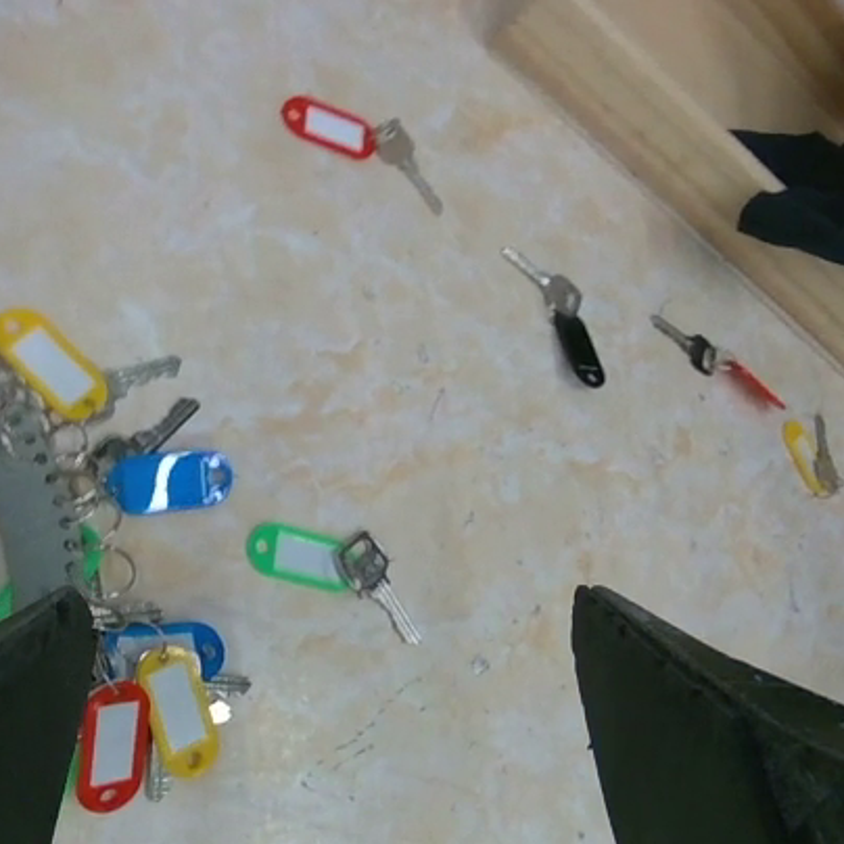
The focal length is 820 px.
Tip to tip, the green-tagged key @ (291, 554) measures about 39 millimetres.
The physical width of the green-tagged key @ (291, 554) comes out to 21 millimetres.
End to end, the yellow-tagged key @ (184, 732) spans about 48 millimetres.
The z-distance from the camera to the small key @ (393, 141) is 408 millimetres.
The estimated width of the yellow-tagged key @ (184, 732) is 21 millimetres.
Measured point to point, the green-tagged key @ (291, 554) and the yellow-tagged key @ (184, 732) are 81 millimetres apart.
